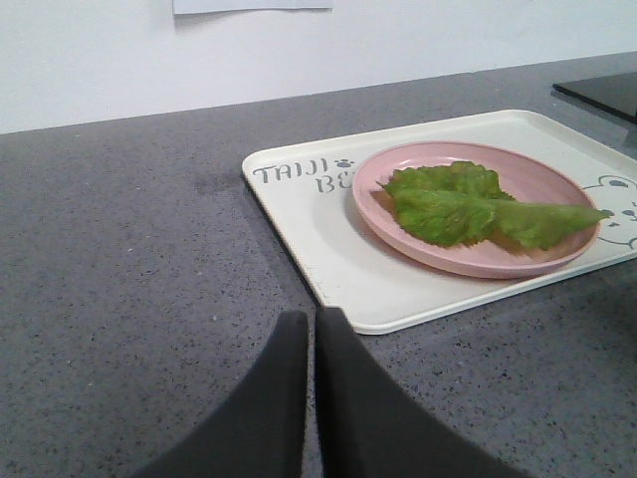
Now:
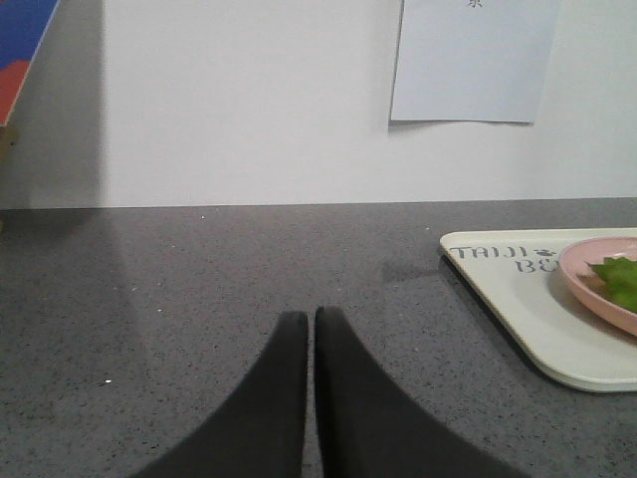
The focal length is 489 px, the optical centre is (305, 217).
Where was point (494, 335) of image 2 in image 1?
[292, 280]
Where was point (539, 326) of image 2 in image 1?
[335, 259]
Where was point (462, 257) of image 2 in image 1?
[265, 181]
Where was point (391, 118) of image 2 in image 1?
[175, 11]
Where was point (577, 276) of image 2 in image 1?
[370, 193]
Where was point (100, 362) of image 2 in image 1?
out of view
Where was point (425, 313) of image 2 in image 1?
[225, 265]
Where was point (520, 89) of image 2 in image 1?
out of view
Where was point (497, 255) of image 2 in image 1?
[299, 173]
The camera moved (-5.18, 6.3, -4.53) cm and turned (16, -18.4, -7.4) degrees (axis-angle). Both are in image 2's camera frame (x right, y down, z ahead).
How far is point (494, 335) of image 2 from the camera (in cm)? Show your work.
Same point in image 1: (292, 280)
Lens distortion: small
Without the rotation = (292, 280) rotated by (-16, 18.4, 7.4) degrees = (441, 444)
Parallax in y = 444 - 335 = 109 px
Pixels from centre = 444 - 217 = 227 px
Depth = (focal length · move down - pixels from centre · move ahead) / parallax = (489 · 6.3 - 227 · (-4.53)) / 109 = (3080.7 - (-1028.31)) / 109 = 4109.01 / 109 = 37.7 cm
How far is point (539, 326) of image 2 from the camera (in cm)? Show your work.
Same point in image 1: (335, 259)
Lens distortion: small
Without the rotation = (335, 259) rotated by (-16, 18.4, 7.4) degrees = (494, 429)
Parallax in y = 429 - 326 = 103 px
Pixels from centre = 429 - 217 = 212 px
Depth = (focal length · move down - pixels from centre · move ahead) / parallax = (489 · 6.3 - 212 · (-4.53)) / 103 = (3080.7 - (-960.36)) / 103 = 4041.06 / 103 = 39.2 cm
